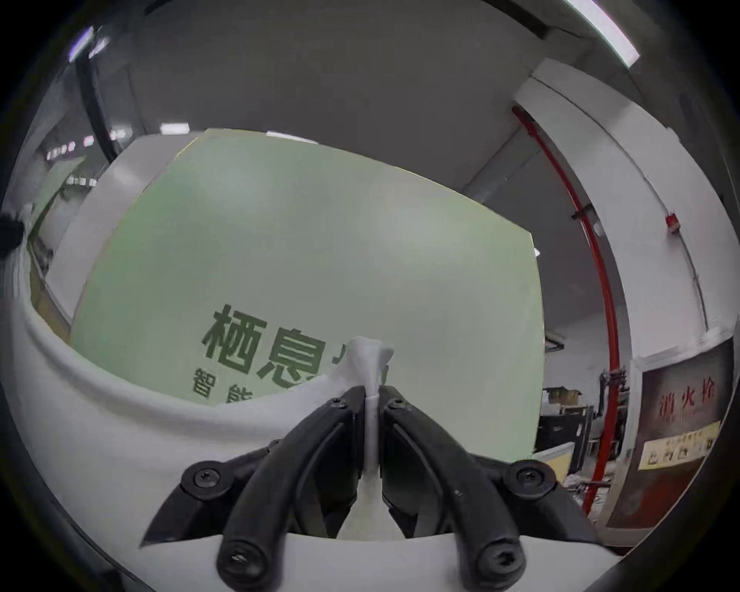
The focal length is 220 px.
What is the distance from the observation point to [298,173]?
0.44m

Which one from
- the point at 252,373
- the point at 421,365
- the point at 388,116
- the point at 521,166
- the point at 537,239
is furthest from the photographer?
the point at 537,239

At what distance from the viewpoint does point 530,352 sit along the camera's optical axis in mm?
426

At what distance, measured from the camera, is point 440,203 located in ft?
1.68

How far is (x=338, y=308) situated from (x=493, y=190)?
3.70 meters

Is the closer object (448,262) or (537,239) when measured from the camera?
(448,262)

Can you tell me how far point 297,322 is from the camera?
0.33 meters

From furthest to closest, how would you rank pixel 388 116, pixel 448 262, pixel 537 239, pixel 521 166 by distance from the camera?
pixel 537 239, pixel 388 116, pixel 521 166, pixel 448 262

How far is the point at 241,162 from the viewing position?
0.42m

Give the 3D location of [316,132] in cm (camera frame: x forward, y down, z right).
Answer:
(307.1, -288.8, -94.2)

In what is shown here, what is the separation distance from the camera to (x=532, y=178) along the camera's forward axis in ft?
7.63

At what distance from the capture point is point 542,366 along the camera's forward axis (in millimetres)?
420

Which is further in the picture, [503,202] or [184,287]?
[503,202]

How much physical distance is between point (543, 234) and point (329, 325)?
450.9 centimetres

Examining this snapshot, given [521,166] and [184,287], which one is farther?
[521,166]

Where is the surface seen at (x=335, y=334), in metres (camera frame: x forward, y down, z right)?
(0.340, 0.061, -0.054)

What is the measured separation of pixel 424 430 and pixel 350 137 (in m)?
4.16

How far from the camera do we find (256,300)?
0.32 m

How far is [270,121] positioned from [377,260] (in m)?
4.29

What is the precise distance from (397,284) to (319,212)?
0.694 ft

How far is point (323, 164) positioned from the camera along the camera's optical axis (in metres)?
0.47

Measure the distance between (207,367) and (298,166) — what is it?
0.47 m

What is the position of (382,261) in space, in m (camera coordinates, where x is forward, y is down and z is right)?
(0.408, -0.065, 0.024)
